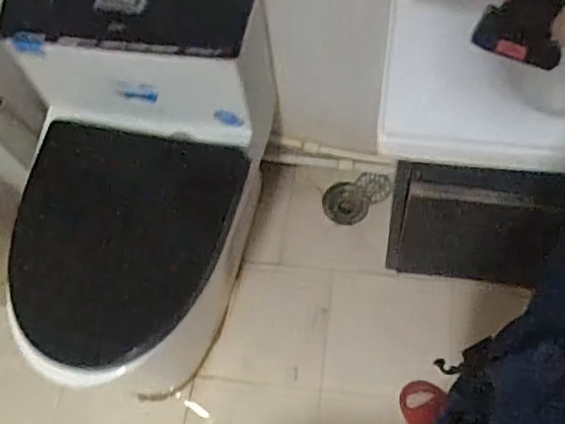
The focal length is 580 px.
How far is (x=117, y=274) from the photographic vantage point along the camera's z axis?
3.732 ft

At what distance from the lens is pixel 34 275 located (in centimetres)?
108.8

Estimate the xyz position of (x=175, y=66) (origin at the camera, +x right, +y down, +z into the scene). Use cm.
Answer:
(-17.3, -24.1, 101.9)

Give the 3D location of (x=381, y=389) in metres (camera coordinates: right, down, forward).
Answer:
(0.230, 0.410, 1.290)

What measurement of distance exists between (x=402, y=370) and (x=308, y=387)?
0.223m

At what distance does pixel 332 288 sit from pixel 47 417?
0.713 m

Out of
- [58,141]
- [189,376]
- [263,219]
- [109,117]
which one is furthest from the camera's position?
[263,219]

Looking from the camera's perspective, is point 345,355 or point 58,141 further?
point 345,355

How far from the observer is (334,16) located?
119.2 centimetres

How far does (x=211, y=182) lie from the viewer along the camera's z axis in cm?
110.3

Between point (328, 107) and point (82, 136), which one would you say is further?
point (328, 107)

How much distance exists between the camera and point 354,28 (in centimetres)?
121.2

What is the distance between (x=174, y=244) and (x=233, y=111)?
0.277 m

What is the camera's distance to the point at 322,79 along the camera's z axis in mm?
1347

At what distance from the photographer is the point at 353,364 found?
1327mm

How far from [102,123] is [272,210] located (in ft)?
1.588

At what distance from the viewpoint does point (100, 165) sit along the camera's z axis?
3.489ft

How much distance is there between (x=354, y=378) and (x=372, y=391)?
49mm

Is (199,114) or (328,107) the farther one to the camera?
(328,107)

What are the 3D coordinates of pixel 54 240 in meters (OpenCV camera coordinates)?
(-0.402, 0.055, 1.085)

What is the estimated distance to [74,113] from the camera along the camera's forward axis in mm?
1162

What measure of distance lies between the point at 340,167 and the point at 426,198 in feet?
2.454

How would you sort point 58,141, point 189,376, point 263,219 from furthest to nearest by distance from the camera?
point 263,219 > point 189,376 > point 58,141
